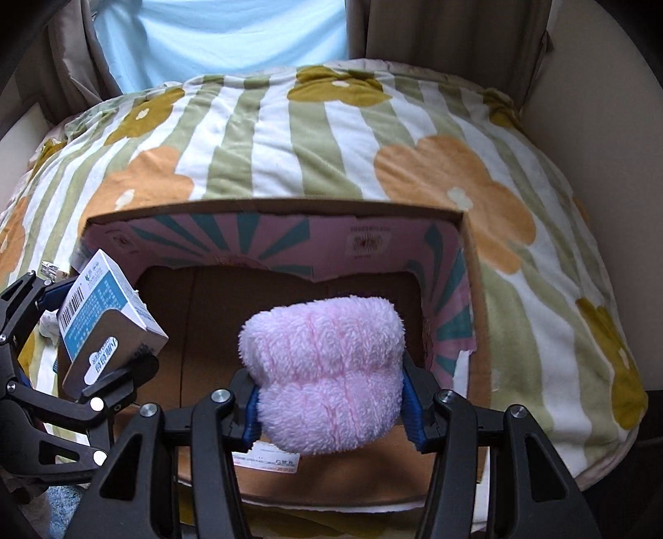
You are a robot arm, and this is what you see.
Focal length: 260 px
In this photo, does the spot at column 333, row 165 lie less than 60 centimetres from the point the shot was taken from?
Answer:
Yes.
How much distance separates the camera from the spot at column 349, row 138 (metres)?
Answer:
0.361 metres.
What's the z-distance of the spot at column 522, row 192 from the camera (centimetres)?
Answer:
34.9 centimetres.
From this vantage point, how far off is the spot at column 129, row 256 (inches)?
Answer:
7.9 inches.
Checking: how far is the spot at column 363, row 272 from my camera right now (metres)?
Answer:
0.217 metres.
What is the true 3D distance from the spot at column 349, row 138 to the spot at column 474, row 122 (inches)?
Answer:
15.6 inches.
